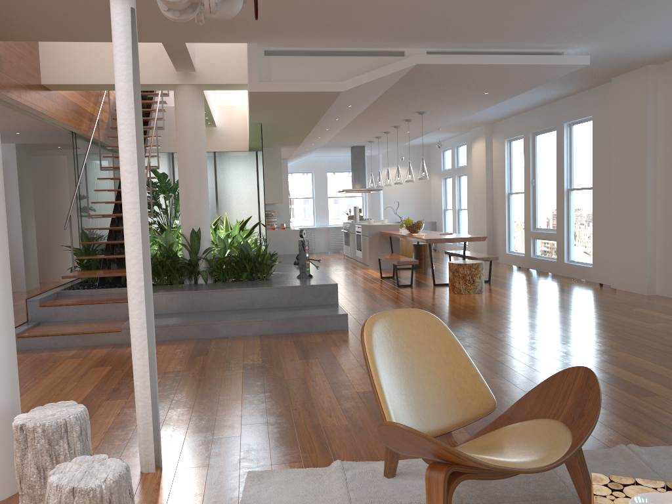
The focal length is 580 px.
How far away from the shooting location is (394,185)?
600 inches

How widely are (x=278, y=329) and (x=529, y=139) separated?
6460 millimetres

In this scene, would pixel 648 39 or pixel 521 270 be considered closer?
pixel 648 39

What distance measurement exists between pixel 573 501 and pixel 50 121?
6874mm

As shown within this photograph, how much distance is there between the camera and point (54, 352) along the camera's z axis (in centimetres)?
503

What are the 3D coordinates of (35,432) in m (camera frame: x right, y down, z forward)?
(-1.10, 0.66, 2.13)

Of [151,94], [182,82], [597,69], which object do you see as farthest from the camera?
[151,94]

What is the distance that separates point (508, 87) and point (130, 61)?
17.8 feet

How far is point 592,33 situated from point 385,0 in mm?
2283

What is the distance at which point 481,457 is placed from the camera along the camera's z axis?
1.78 m

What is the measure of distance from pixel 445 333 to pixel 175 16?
6.76ft

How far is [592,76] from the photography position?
7.30m

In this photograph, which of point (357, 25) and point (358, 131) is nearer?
point (357, 25)

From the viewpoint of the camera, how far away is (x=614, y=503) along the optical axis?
124 centimetres

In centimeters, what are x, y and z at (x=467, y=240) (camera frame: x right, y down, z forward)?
(182, -16, 805)

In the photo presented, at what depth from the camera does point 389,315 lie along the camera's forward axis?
2.38 meters

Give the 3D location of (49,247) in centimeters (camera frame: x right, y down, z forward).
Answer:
(-519, -8, 1053)

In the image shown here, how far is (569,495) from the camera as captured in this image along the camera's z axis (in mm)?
2277

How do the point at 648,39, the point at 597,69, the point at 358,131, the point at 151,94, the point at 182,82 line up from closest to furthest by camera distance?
the point at 648,39 < the point at 182,82 < the point at 597,69 < the point at 151,94 < the point at 358,131

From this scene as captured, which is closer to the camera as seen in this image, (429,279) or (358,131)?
(429,279)

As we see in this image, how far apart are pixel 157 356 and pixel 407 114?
549 cm

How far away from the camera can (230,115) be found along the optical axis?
10.6 metres

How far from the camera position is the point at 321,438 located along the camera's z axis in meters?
2.97
